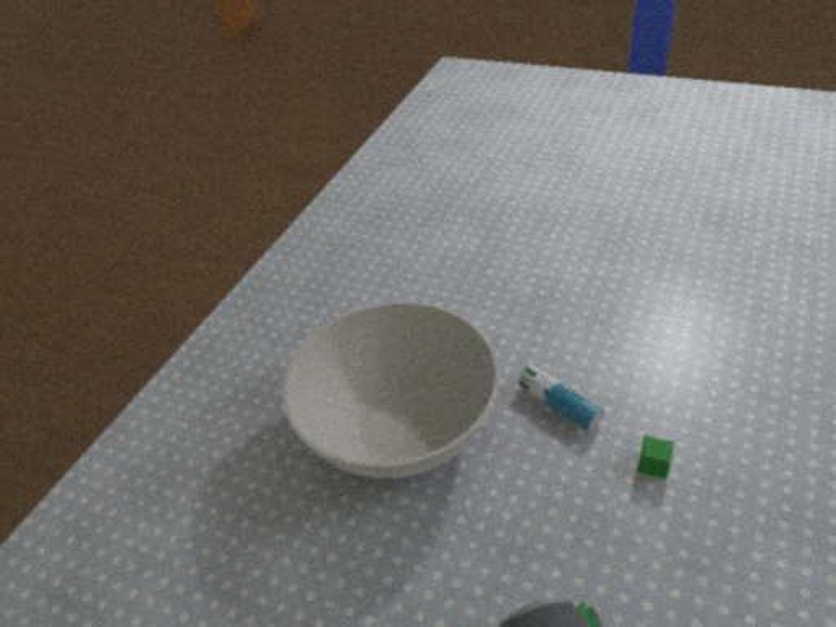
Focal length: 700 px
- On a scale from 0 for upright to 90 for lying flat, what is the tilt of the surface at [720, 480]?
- 90°
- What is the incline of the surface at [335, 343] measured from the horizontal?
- 69°
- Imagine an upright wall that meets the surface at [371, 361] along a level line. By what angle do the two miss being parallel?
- 42°
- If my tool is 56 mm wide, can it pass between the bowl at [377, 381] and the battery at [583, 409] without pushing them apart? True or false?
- False
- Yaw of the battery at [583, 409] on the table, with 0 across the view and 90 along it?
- 47°
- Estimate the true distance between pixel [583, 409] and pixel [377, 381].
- 172 mm
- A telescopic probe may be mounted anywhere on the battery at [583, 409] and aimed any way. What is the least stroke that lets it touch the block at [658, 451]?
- 37 mm
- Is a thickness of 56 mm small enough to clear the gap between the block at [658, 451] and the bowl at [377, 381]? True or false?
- True
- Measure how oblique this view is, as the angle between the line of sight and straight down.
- 47°
